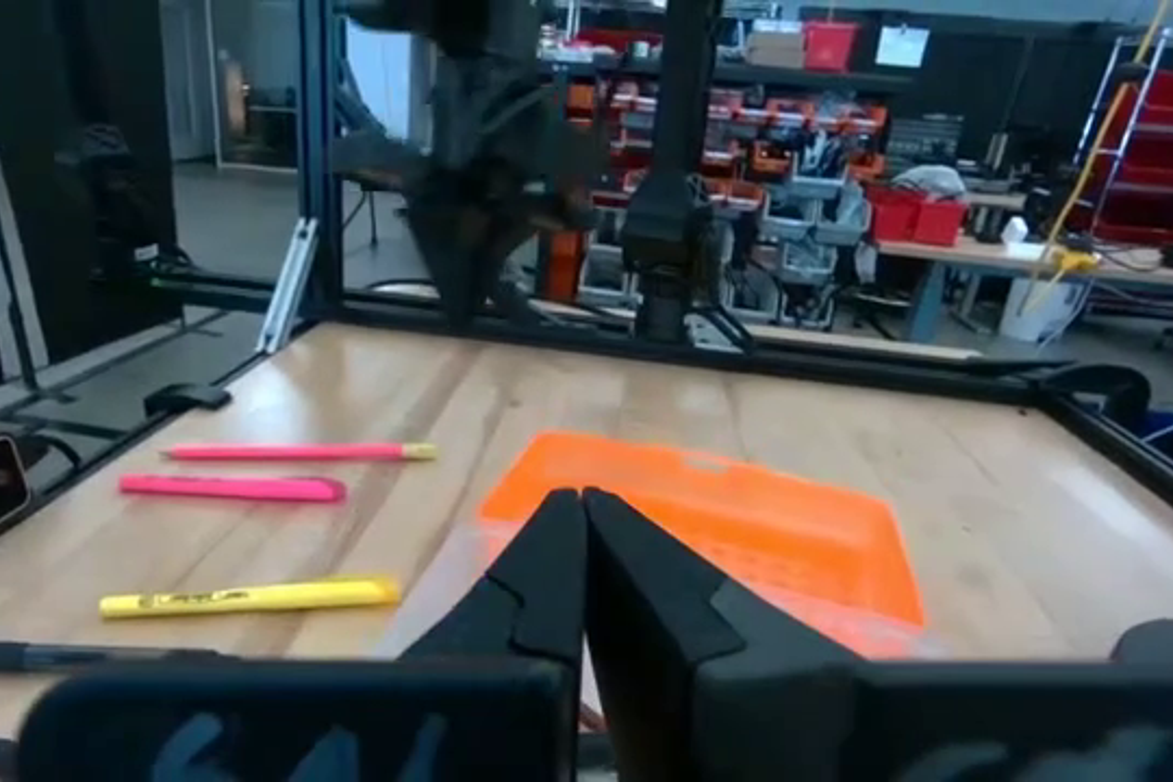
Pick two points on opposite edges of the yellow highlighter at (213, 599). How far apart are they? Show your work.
Real size ≈ 13.7 cm
Edges: (100, 606), (397, 589)
Apparent size = √((397 − 100)² + (606 − 589)²) = 297 px
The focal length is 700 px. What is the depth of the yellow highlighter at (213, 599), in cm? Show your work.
Depth = focal length × real size ÷ apparent size = 700 × 13.7 ÷ 297 = 32.3 cm
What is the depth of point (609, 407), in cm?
58.8
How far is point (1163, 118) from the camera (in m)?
3.220
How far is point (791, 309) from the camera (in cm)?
220.8
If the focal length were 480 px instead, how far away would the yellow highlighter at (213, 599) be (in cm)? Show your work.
Depth = focal length × real size ÷ apparent size = 480 × 13.7 ÷ 297 = 22.1 cm
